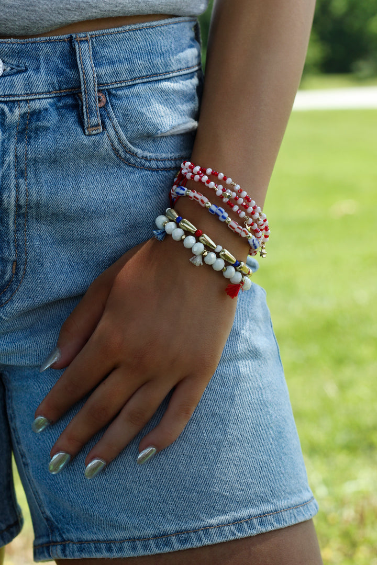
(1) Let me know the depth of the belt loop. I need it in cm.
Solution: I'd estimate 51.9 cm.
(2) At what distance from the camera does pixel (117, 20) appear in cm?
Solution: I'd say 53.8 cm.
(3) Estimate how far from the lens pixel (229, 34) is. I need it in cm.
Solution: I'd estimate 55.0 cm.
(4) Give an estimate of the distance between pixel (117, 20) and the belt loop at (87, 85). I need it in cm.
Solution: Somewhere around 5.1 cm.
(5) Kindly provide the distance between pixel (229, 34) and pixel (188, 348). I need it in cm.
Solution: The distance is about 20.2 cm.
(6) Find the distance between pixel (165, 139) and the camera. I need it in cm.
Solution: Maybe 55.2 cm.
(7) Would you say pixel (188, 348) sits under 80 cm away from the camera?
Solution: yes
